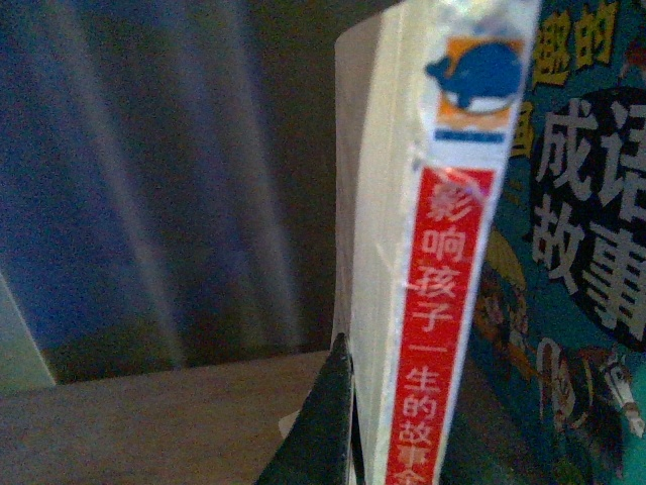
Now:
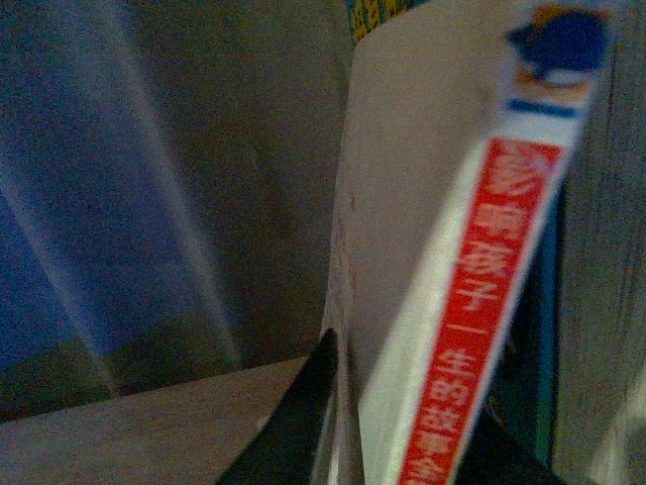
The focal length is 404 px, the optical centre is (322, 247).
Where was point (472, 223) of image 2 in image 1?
moved
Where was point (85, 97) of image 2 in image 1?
[187, 104]
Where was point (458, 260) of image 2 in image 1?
moved
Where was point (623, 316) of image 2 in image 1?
out of view
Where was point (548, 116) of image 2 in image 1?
moved
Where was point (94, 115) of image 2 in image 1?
[193, 120]
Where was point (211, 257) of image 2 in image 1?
[279, 251]
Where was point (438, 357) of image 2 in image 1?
moved
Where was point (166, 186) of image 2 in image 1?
[248, 186]
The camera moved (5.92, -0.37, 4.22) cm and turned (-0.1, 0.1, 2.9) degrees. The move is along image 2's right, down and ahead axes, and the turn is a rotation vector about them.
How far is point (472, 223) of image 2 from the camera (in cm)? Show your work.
Same point in image 1: it moved, so can't triangulate
Depth by eye ≈ 5.3 cm
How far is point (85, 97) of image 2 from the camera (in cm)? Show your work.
Same point in image 1: (187, 104)
Lens distortion: small
With the camera's turn undone = (187, 104) rotated by (0.1, -0.1, -2.9) degrees = (179, 110)
Disparity in x = 179 - 85 = 94 px
Pixels from centre = 179 - 322 = -143 px
Depth = (focal length × move right - pixels from centre × move ahead) / disparity = (404 × 5.92 - (-143) × 4.22) / 94 = (2391.68 - (-603.46)) / 94 = 2995.14 / 94 = 31.9 cm
